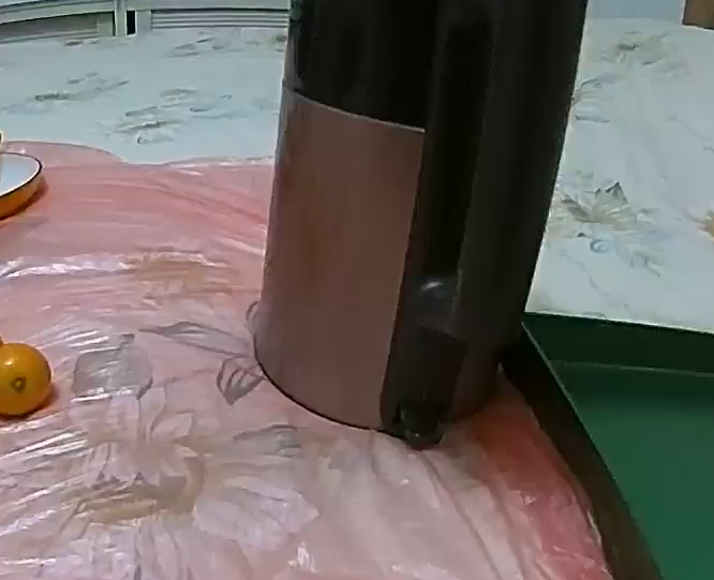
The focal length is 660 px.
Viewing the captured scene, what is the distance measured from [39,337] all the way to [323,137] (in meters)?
0.195

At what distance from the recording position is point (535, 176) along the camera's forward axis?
0.222 metres

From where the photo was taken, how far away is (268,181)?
55.9 centimetres

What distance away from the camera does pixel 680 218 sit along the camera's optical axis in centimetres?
68.3

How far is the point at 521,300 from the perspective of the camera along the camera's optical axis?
0.244m

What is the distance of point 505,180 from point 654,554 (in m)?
0.148

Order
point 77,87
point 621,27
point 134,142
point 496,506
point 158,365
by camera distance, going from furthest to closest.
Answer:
point 621,27, point 77,87, point 134,142, point 158,365, point 496,506

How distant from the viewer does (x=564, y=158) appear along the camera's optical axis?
0.796m

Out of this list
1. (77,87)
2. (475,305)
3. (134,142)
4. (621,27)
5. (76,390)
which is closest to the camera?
(475,305)

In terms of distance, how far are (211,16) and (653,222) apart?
1627 mm

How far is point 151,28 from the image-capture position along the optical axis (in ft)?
6.147

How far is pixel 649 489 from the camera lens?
305mm

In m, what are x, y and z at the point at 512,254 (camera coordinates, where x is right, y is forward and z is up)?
(0.056, 0.234, 0.014)

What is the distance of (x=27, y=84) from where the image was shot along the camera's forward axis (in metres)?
0.945

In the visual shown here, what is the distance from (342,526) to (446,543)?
4.4 cm

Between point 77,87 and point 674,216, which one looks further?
point 77,87

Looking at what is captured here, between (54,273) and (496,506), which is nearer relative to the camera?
(496,506)

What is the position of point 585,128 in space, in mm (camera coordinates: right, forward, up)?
(325, 878, 238)

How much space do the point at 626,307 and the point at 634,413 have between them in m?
0.126

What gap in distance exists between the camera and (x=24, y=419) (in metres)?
0.284

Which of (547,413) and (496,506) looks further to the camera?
(547,413)

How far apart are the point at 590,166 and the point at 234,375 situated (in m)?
0.595

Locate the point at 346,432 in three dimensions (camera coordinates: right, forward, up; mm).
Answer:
(-5, 319, -69)
